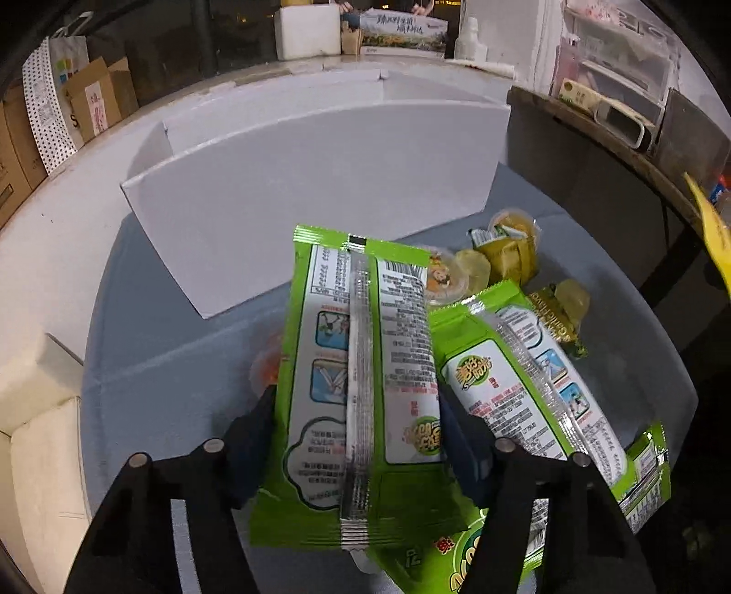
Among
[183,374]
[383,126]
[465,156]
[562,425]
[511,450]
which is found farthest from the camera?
[465,156]

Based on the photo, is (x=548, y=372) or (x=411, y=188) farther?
(x=411, y=188)

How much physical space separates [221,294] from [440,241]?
0.597ft

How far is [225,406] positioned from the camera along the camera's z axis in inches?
5.99

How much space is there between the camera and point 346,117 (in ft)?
0.408

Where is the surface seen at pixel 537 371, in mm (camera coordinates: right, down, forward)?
(85, 26, 113)

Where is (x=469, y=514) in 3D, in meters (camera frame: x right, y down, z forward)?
(0.041, 0.074, 0.080)

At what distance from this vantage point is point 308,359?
0.341 feet

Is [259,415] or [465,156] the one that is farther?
[465,156]

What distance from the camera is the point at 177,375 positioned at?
0.530 feet

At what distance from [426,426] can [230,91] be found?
461 millimetres

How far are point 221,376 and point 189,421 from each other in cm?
3.8

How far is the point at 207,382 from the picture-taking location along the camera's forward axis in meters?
0.160

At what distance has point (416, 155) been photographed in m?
0.167

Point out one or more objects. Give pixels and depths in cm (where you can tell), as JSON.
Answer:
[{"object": "open white box", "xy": [309, 191], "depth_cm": 15.4}, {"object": "grey table", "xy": [159, 365], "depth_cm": 16.5}, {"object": "dark shelf", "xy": [617, 151]}, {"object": "green snack packet", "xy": [361, 365], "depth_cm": 10.5}]

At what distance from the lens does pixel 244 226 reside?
0.489 ft

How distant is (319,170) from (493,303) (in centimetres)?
12.5

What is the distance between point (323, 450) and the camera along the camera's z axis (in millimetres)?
86
